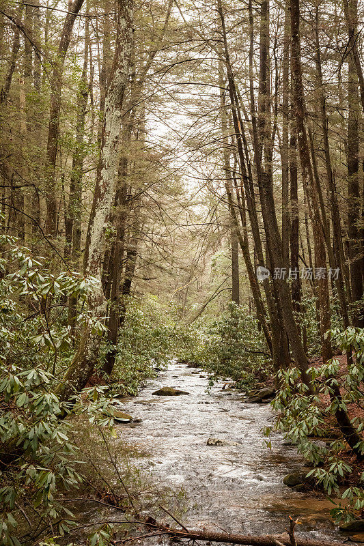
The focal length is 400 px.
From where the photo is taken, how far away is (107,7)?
10430 millimetres

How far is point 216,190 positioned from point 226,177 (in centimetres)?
264

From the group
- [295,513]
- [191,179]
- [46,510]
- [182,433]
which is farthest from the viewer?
[191,179]

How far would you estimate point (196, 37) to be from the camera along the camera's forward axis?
9.80m

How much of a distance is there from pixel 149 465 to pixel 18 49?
1185 cm

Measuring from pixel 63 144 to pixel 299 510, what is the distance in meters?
11.7

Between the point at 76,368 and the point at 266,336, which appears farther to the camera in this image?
the point at 266,336

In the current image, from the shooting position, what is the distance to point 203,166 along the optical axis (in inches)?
444

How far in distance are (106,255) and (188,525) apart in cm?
1075

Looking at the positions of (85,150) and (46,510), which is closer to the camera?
(46,510)

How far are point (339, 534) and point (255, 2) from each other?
11.9 m

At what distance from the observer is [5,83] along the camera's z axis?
1224cm

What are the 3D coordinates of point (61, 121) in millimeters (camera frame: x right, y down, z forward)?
(-3401, -4299, 11414)

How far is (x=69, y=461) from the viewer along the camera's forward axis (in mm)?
3514

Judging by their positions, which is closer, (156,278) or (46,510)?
(46,510)

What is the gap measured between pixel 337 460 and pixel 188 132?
26.7ft

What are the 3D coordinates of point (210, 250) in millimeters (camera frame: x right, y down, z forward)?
(851, -695, 12258)

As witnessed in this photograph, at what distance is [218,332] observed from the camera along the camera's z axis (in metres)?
14.7

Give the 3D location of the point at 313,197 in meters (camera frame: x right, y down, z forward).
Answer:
(2.25, -1.30, 6.93)

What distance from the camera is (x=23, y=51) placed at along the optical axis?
505 inches

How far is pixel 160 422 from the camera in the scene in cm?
1007

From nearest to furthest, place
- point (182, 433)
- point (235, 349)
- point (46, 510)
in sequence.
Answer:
point (46, 510)
point (182, 433)
point (235, 349)

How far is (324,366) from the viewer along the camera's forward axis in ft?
15.4
